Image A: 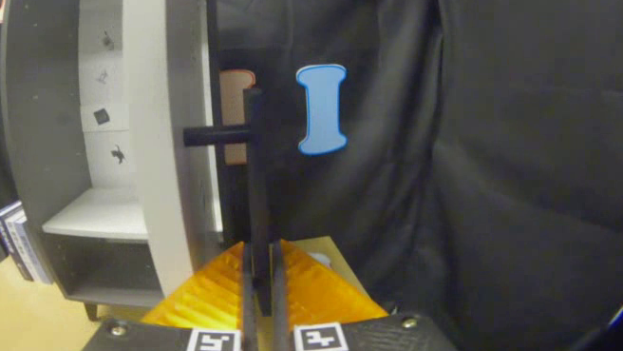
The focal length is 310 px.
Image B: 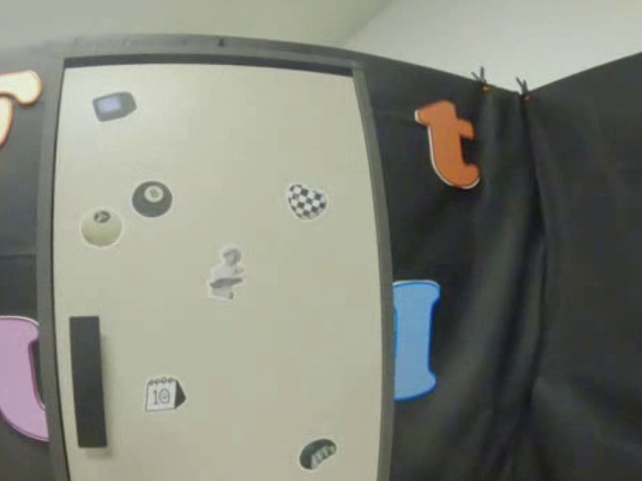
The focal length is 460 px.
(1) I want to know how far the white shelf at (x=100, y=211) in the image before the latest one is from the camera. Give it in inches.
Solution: About 20.1 inches.
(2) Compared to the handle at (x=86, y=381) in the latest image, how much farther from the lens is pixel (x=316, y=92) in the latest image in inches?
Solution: About 6.1 inches.
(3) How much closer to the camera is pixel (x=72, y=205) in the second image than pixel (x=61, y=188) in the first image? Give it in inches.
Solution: 2.6 inches.
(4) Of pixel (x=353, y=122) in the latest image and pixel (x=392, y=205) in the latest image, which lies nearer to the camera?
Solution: Pixel (x=353, y=122) in the latest image.
